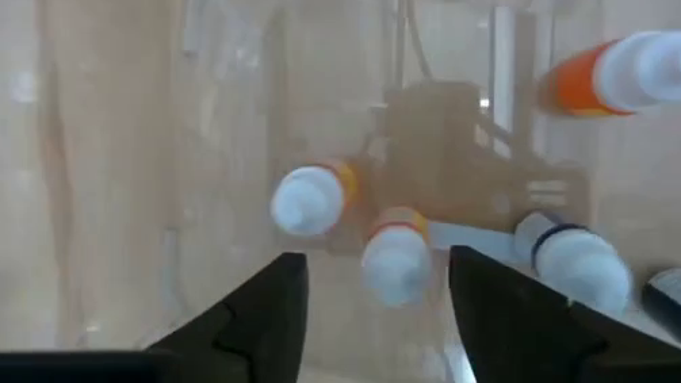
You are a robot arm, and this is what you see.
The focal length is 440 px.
dist the white cap near 306,205 to the small white-capped bottle near 577,264 = 7.0 cm
the white cap near 306,205 width across = 2.0 cm
